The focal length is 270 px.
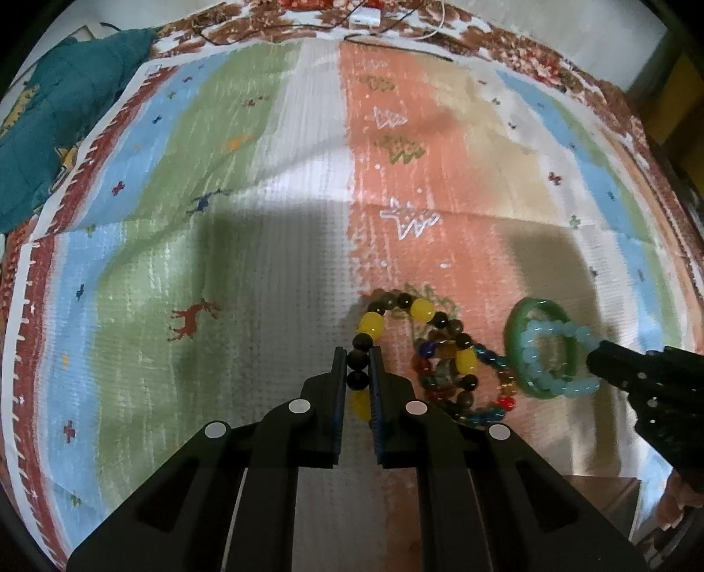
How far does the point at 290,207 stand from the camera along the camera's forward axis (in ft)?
0.563

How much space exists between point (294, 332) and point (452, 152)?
20.4cm

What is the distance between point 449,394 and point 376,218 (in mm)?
119

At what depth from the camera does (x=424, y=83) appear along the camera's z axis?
269mm

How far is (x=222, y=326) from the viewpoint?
13.8 centimetres

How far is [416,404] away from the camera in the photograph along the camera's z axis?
0.253 feet

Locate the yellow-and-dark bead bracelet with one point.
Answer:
[371,326]

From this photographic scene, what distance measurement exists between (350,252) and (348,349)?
0.059 meters

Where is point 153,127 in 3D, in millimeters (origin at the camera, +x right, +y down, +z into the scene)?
(-236, -190, 204)

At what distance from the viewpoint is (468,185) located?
0.200 meters

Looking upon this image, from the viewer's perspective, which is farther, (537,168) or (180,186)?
(537,168)

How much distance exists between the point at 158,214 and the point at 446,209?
0.220 meters

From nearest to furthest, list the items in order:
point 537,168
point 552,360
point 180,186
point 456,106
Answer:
point 552,360 < point 180,186 < point 537,168 < point 456,106

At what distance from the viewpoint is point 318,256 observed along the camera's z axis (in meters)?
0.161

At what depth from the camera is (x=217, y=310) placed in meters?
0.142

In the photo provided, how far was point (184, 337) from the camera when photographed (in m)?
0.133

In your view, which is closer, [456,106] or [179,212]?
[179,212]

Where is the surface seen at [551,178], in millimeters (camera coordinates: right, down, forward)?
(217, -124, 224)
